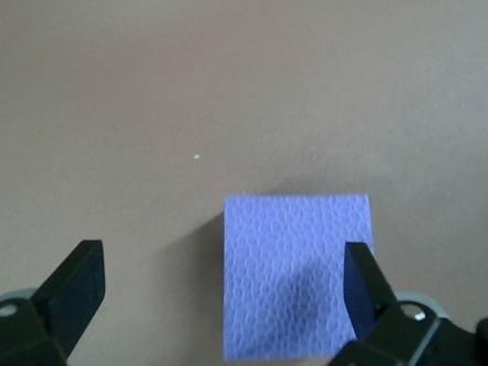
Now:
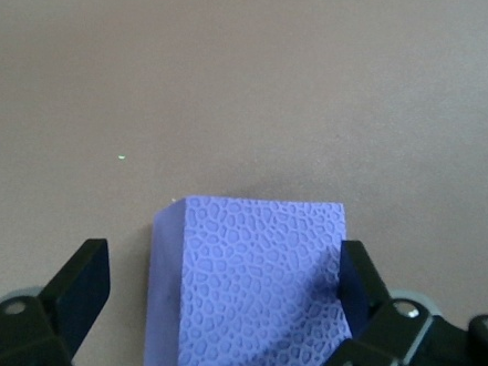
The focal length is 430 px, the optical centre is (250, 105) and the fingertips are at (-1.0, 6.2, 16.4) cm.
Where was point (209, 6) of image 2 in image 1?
[263, 17]
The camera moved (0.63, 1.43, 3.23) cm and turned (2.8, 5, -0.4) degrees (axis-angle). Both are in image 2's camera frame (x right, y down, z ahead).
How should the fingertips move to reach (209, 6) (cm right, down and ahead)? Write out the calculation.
Same point in image 1: (263, 17)
Lens distortion: small
Without the rotation = (263, 17) rotated by (-2.8, -5, 0.4) degrees = (226, 39)
Shift in y = 39 - 6 = 33 px
Pixels from centre = 39 - 105 = -66 px
Depth = (focal length * move down - pixels from centre * move ahead) / shift = (430 * 1.43 - (-66) * 3.23) / 33 = (614.9 - (-213.18)) / 33 = 828.08 / 33 = 25.1 cm
Right of the camera = (x - centre x) * depth / focal length = (209 - 250) * 25.1 / 430 = -2.4 cm
Down from the camera = (y - centre y) * depth / focal length = (6 - 105) * 25.1 / 430 = -5.8 cm
Offset = (right, down, depth) - fingertips = (-2.4, -5.8, 25.1) - (-1.0, 6.2, 16.4) = (-1.4, -12.0, 8.7) cm
Between the fingers? no
